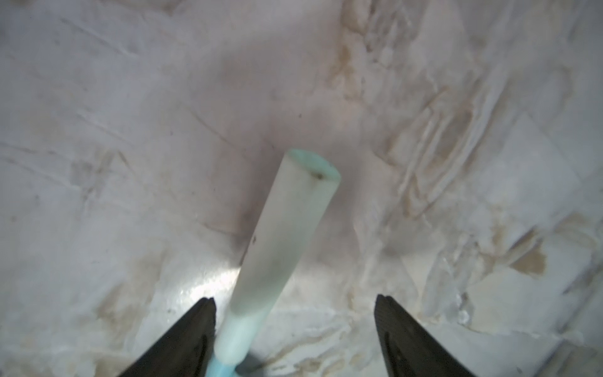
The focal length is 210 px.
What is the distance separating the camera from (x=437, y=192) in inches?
4.19

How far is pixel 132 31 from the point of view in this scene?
0.085 metres

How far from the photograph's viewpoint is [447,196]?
4.22 inches

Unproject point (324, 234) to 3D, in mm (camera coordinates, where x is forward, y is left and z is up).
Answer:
(109, -14, -23)

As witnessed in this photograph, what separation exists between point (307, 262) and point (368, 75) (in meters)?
0.089

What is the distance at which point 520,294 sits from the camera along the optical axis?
123 millimetres

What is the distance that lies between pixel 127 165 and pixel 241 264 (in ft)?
0.226

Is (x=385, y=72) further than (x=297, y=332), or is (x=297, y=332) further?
(x=297, y=332)

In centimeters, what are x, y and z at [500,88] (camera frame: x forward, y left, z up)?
(9.6, -9.3, 4.2)

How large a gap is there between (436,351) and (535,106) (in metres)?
0.113

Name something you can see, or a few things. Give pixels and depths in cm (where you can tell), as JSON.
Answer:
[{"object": "fork", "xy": [286, 248]}, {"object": "table", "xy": [131, 131], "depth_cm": 9.4}]

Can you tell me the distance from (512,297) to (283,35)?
0.180 meters

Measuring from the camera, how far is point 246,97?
0.093 m

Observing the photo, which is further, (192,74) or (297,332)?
(297,332)

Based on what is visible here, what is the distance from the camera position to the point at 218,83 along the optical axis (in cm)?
9.1

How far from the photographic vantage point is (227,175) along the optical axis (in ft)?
0.328

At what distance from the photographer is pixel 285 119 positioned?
0.095 metres
